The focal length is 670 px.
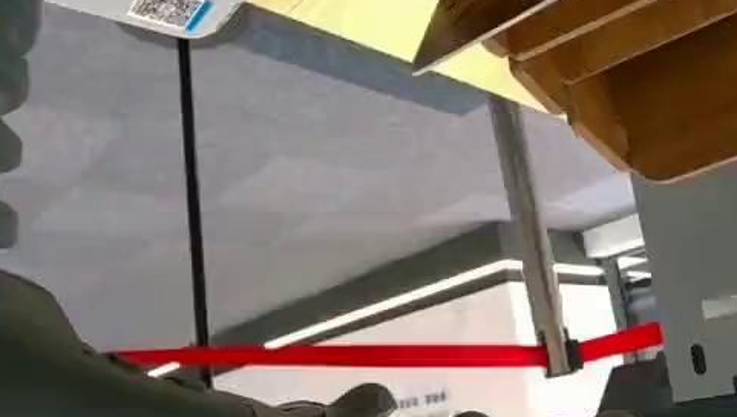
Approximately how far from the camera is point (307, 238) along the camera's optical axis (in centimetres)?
315.8

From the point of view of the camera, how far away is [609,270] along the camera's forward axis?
3.328 m

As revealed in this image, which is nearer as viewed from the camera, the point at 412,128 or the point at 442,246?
the point at 412,128

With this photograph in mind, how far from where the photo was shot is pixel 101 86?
188.1 centimetres

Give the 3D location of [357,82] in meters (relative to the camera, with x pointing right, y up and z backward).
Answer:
(-0.020, 0.340, -1.862)

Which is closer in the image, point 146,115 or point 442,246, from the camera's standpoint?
point 146,115

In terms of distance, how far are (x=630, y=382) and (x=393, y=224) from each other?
2046mm

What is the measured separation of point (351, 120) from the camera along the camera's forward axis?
82.13 inches

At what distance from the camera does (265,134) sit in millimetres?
2130

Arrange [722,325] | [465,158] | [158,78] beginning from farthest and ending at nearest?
[465,158] > [158,78] > [722,325]

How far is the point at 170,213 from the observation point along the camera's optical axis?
2.768m

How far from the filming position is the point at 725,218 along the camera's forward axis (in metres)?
0.945

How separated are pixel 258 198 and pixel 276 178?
20.8 centimetres

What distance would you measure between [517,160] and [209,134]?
1.048 metres

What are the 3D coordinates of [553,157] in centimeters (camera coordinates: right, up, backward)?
(68.1, 18.7, -238.0)

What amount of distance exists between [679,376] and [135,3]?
2.957ft

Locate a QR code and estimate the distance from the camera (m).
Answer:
(166,6), 0.267 m

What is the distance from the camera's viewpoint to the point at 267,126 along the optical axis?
82.10 inches
